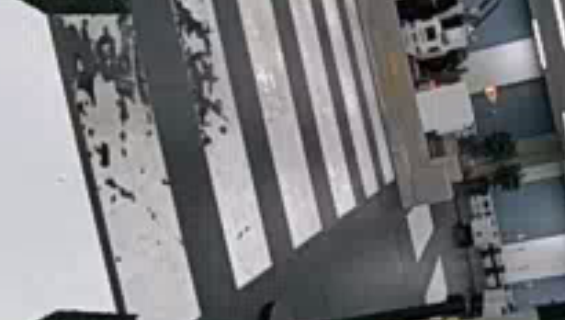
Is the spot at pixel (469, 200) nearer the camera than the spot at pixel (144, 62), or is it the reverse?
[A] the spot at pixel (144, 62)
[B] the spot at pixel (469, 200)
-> A
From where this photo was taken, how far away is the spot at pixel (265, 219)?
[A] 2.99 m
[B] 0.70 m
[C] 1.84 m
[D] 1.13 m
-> A
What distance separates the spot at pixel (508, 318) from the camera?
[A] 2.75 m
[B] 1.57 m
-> A
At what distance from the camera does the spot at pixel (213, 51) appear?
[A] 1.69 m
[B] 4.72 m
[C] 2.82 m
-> C
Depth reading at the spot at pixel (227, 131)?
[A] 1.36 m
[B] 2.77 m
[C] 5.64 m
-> B
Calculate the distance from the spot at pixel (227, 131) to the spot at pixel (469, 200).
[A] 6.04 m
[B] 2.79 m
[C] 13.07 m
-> C
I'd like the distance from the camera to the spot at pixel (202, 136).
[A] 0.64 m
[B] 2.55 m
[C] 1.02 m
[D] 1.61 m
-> B
